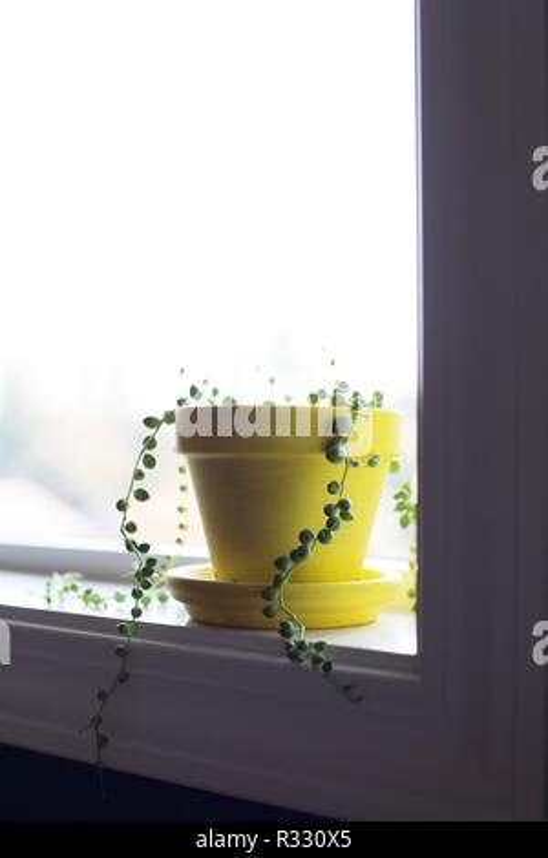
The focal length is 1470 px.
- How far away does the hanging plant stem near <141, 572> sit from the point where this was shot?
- approx. 83.3 cm
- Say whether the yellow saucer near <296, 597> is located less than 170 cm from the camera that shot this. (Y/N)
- Y
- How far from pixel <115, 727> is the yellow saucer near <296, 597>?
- approx. 12.8 cm
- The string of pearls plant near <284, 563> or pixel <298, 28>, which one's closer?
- the string of pearls plant near <284, 563>
